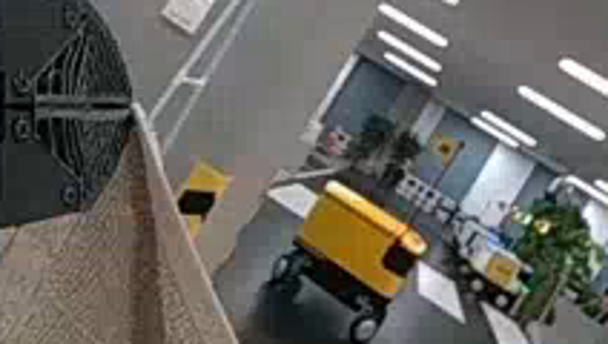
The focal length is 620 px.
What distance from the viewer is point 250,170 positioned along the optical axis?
212.0cm

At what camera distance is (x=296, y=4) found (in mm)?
1782

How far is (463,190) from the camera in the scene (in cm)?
877.4

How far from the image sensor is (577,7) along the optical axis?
429.3cm

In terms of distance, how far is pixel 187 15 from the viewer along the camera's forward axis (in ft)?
6.04

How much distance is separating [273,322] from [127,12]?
2.10 meters

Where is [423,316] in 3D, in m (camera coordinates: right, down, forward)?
(1.047, 1.251, 5.523)

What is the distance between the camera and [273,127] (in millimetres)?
2067

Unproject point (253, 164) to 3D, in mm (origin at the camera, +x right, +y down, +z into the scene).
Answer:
(-166, -29, 2121)

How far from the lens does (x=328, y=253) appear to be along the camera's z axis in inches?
151.30

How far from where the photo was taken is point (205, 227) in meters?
2.01

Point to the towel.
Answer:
(53, 336)

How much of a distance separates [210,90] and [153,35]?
0.824 feet
